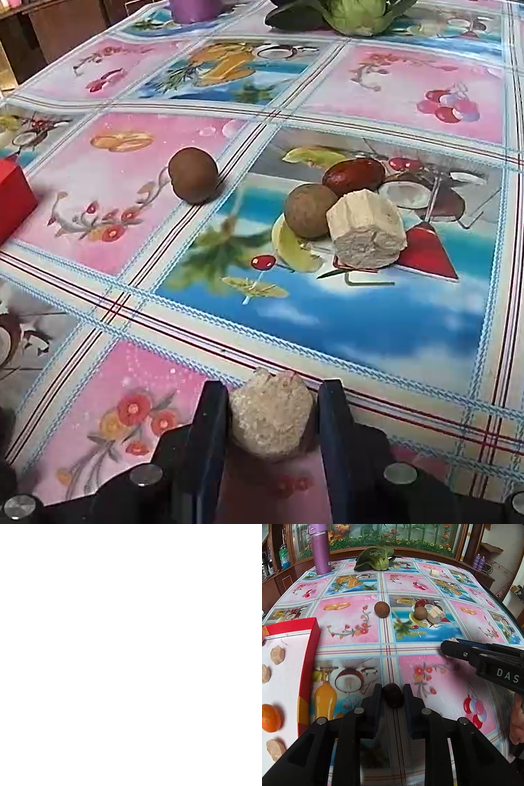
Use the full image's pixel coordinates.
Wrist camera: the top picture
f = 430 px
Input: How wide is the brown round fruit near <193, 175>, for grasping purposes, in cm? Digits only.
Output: 2
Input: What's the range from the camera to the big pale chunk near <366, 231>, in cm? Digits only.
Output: 14
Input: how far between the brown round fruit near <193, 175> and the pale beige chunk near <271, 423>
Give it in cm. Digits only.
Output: 12
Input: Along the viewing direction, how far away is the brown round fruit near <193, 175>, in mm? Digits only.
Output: 187
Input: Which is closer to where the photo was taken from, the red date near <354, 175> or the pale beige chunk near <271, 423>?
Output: pale beige chunk
